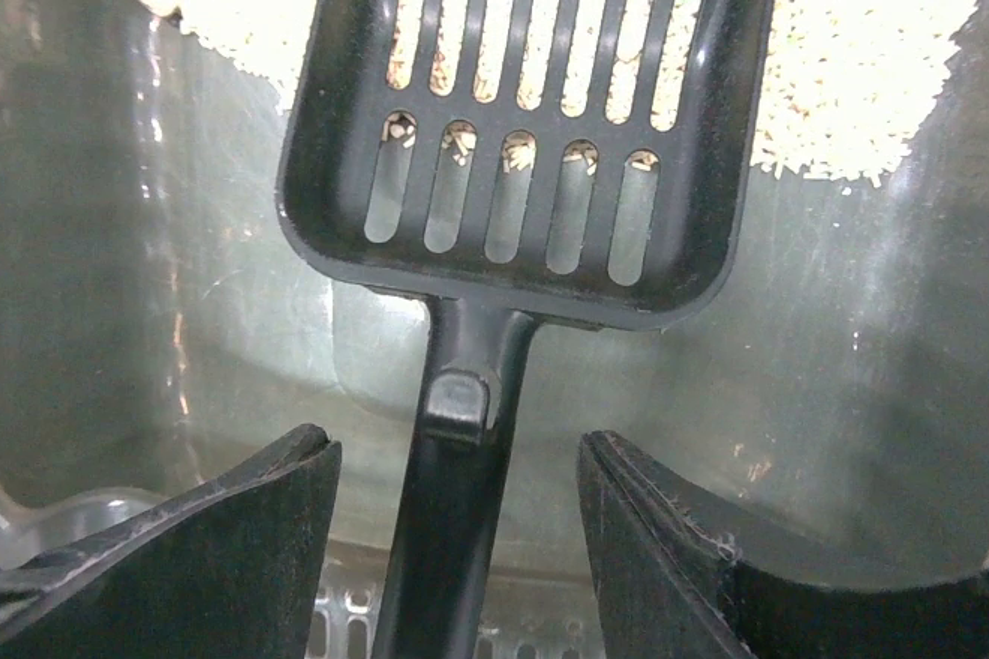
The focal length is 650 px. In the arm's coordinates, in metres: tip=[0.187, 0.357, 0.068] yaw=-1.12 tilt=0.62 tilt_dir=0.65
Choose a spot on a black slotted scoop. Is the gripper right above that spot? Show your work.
Black slotted scoop: at (519, 292)
Spot straight below the gripper: (454, 438)
Gap right in the image ≈ 0.014 m
Gap up in the image ≈ 0.034 m
Image right, in the arm's axes = (cos(yaw), sin(yaw)) = (cos(-1.12), sin(-1.12)) = (0.436, -0.900)
Image up, in the arm's axes = (-sin(yaw), cos(yaw)) = (0.900, 0.436)
Move = gap right × image right + gap up × image up = 0.014 × (0.436, -0.900) + 0.034 × (0.900, 0.436) = (0.037, 0.002) m
New position = tip + move = (0.187, 0.357) + (0.037, 0.002) = (0.224, 0.359) m
Distance to move = √(0.037² + 0.002²) = 0.037 m
Lined up (within 0.02 m)? 0.037 ≥ 0.02, so no
